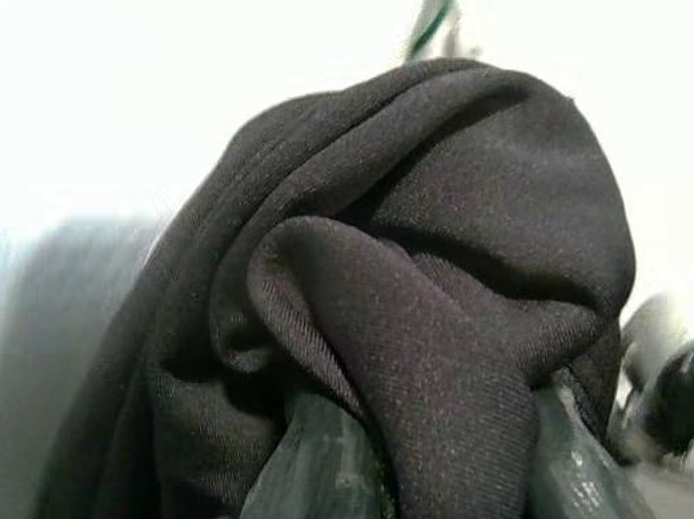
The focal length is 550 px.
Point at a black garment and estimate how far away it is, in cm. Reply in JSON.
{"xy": [405, 240], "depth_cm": 8.5}
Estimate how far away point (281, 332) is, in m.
0.076
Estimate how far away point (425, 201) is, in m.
0.083
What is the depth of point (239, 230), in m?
0.086
